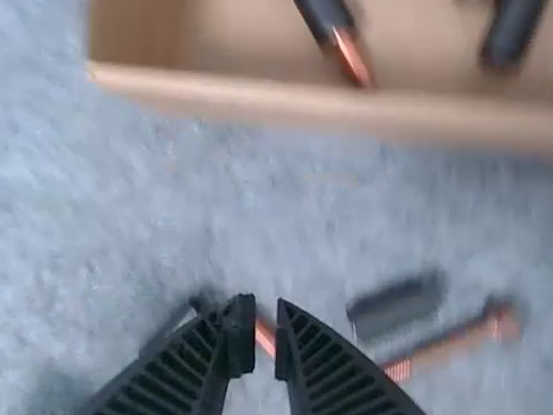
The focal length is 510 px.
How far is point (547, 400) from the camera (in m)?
0.22
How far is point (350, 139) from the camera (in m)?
0.22
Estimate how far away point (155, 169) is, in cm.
23.2
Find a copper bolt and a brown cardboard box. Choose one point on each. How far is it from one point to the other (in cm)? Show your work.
Copper bolt: at (498, 324), depth ≈ 20.6 cm
Brown cardboard box: at (200, 34), depth ≈ 22.5 cm
Offset in the image plane ≈ 17.4 cm
Depth offset = 22.5 - 20.6 = 1.9 cm
Straight-line distance = √(offset in the image plane² + depth offset²) = √(17.4² + 1.9²) = 17.5 cm
